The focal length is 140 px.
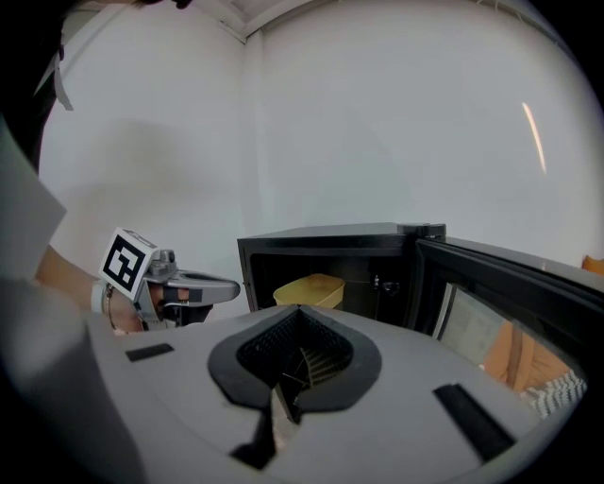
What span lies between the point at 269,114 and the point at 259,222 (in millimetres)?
594

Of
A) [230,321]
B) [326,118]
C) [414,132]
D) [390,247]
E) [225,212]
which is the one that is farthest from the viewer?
[225,212]

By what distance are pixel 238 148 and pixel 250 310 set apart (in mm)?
818

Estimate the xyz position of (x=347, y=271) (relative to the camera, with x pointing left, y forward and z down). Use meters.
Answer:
(-0.158, 0.474, 0.116)

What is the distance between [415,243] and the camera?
155mm

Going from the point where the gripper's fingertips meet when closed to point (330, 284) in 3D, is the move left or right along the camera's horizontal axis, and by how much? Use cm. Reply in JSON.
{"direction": "right", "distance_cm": 8.7}

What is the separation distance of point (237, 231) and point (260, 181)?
0.283 metres

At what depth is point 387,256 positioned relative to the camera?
20.1 cm

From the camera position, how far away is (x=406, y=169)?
416mm

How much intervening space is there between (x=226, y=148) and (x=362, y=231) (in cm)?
78.0

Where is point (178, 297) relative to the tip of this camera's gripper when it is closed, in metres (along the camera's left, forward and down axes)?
(0.167, 0.049, 0.030)

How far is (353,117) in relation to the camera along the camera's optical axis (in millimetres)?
459

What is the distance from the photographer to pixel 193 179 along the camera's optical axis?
1.651 ft

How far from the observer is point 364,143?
462mm

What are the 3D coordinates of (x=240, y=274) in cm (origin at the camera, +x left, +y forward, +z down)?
(32.5, 70.3, 19.2)

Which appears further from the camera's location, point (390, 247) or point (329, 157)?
point (329, 157)

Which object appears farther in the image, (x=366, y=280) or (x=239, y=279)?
(x=239, y=279)

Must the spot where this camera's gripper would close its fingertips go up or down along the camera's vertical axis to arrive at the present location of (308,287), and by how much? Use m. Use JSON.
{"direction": "down", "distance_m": 0.087}

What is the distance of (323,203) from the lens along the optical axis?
57.3 cm

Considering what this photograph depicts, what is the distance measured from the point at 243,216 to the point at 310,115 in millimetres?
602

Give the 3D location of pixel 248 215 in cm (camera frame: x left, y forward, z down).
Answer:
(28.6, 73.2, -12.4)

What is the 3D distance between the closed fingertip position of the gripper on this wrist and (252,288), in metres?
0.259

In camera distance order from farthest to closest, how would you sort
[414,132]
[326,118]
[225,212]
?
[225,212], [326,118], [414,132]

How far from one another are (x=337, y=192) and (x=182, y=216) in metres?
0.631

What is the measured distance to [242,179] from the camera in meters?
0.717

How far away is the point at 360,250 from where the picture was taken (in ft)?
0.713

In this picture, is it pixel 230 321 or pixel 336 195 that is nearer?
pixel 230 321
